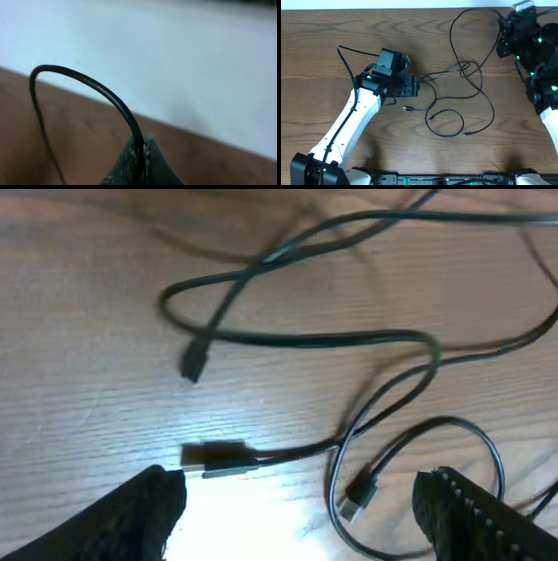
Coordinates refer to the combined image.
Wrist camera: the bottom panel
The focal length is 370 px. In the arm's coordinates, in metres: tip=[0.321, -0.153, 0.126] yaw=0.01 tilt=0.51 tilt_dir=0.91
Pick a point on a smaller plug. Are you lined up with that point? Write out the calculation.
Smaller plug: at (358, 492)
Going straight down, the gripper lands at: (227, 399)
Error right in the picture ≈ 0.091 m
Error up in the picture ≈ -0.071 m
Picture right, in the arm's axes = (cos(yaw), sin(yaw)) = (cos(0.01), sin(0.01)) = (1.000, 0.010)
Picture up, in the arm's axes = (-sin(yaw), cos(yaw)) = (-0.010, 1.000)
Move = error right × picture right + error up × picture up = 0.091 × (1.000, 0.010) + (-0.071) × (-0.010, 1.000) = (0.092, -0.070) m
Target = tip + move = (0.321, -0.153) + (0.092, -0.070) = (0.413, -0.223) m
Length of the move = √(0.092² + (-0.070)²) = 0.116 m
Lined up (within 0.02 m)? 0.116 ≥ 0.02, so no
